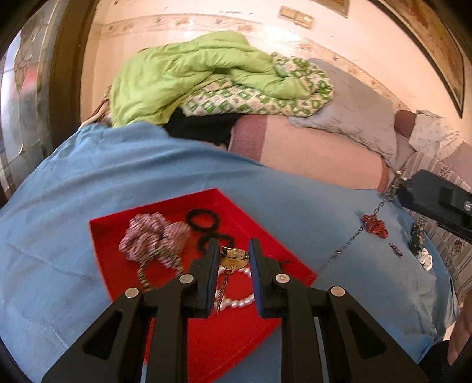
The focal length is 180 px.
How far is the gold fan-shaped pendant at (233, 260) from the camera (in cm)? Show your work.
Actual size ≈ 1.6 cm
Edges: (232, 271), (236, 248)
Size in pixels = √((236 - 232)² + (271 - 248)²) = 23 px
Distance = focal length × actual size / size in pixels = 180 × 1.6 / 23 = 12.5 cm
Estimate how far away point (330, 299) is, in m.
0.060
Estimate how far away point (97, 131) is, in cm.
42.2
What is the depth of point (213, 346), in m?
0.146
